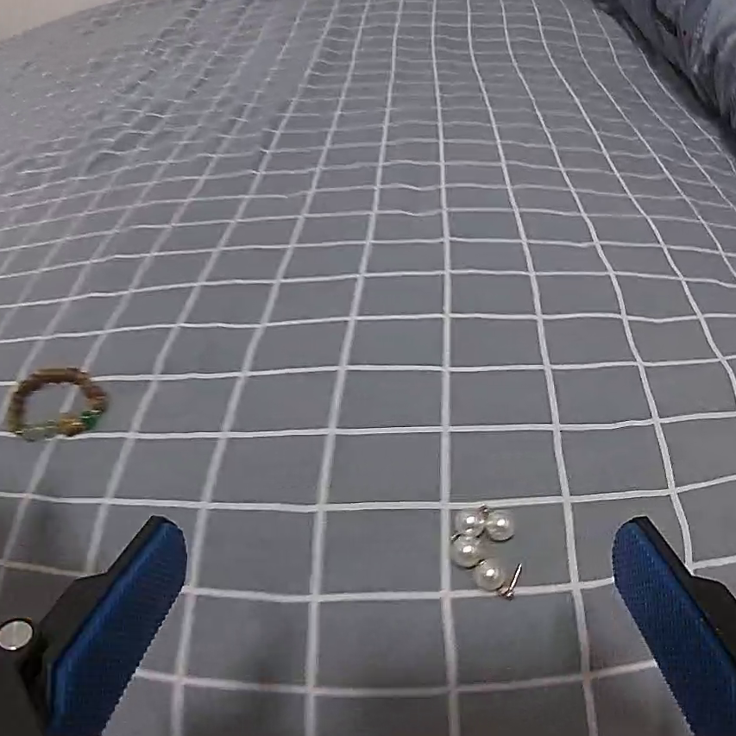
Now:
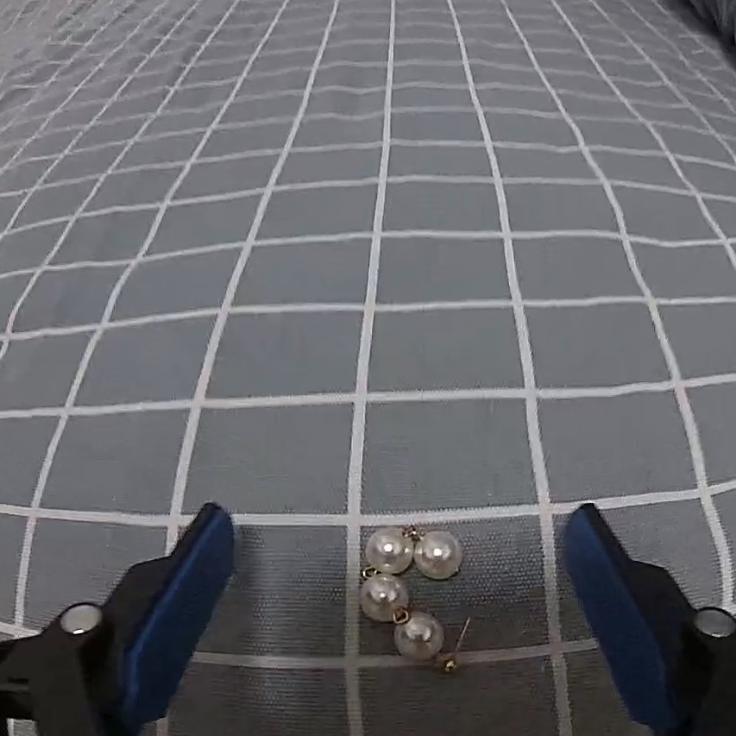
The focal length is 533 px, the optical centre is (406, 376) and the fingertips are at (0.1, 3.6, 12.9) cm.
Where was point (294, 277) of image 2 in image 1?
[390, 347]
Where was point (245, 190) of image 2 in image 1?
[341, 274]
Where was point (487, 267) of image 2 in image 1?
[526, 342]
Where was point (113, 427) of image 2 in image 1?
[264, 446]
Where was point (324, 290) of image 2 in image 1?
[413, 357]
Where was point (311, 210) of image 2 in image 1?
[396, 296]
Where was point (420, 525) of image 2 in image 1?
[488, 507]
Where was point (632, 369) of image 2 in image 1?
[625, 412]
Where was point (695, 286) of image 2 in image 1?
[675, 352]
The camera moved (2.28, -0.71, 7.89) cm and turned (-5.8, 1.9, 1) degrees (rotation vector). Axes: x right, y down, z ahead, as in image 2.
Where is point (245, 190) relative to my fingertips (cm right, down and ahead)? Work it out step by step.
Match in image 1: (341, 274)
Lens distortion: too large to triangulate
Depth ≈ 21.9 cm
Right of the camera ≈ -7.2 cm
Down from the camera ≈ -8.3 cm
Offset = (right, down, depth) − fingertips = (-7.2, -8.3, 21.9) − (0.1, 3.6, 12.9) = (-7.3, -11.9, 9.0) cm
Would the fingertips close on that exact spot? no
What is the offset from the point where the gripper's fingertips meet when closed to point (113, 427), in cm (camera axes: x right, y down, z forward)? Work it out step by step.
Match in image 1: (264, 446)
Lens distortion: too large to triangulate
Depth ≈ 14.7 cm
Right of the camera ≈ -9.1 cm
Down from the camera ≈ 1.6 cm
Offset = (right, down, depth) − fingertips = (-9.1, 1.6, 14.7) − (0.1, 3.6, 12.9) = (-9.2, -2.0, 1.8) cm
Would the fingertips close on that exact spot? no
